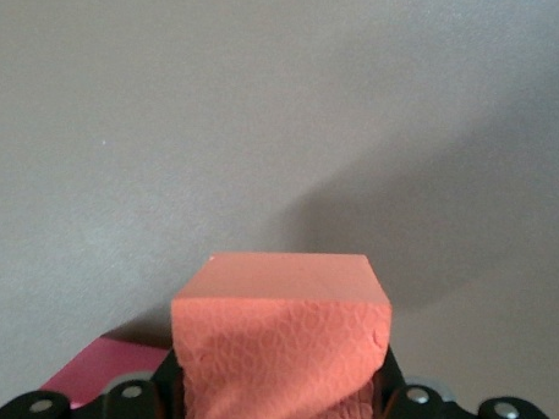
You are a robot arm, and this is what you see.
Operator: What's the depth of the orange block at pixel (281, 358) in this frame?
(A) 13.0 centimeters (B) 23.5 centimeters
Robot: (A)
Operator: Tell me how far into the scene the spot at (171, 263) sits, measured from the camera.
(A) 24.9 centimeters (B) 51.3 centimeters
Robot: (A)
Operator: Distance of the spot at (217, 12) from the lens?
(A) 40.1 centimeters (B) 22.9 centimeters
Robot: (B)
Operator: How far apart, point to point, are the spot at (268, 180) and the orange block at pixel (281, 358)?
(A) 18.3 centimeters (B) 8.1 centimeters (C) 5.4 centimeters (D) 12.2 centimeters
Robot: (D)
Operator: Is the gap between the camera and the spot at (438, 187) smaller than 30 centimeters?
(A) Yes (B) No
Robot: (A)
Operator: Looking at this photo, what's the depth of the spot at (48, 353)?
(A) 26.3 centimeters (B) 47.8 centimeters (C) 87.2 centimeters
Robot: (A)
Operator: How far is the spot at (217, 12) away from the spot at (438, 187)?
(A) 13.9 centimeters (B) 8.6 centimeters (C) 5.3 centimeters (D) 22.4 centimeters
Robot: (A)
Operator: In this picture, how far from the camera is the spot at (268, 180)?
(A) 50.0 centimeters (B) 23.8 centimeters (C) 34.5 centimeters
Robot: (B)
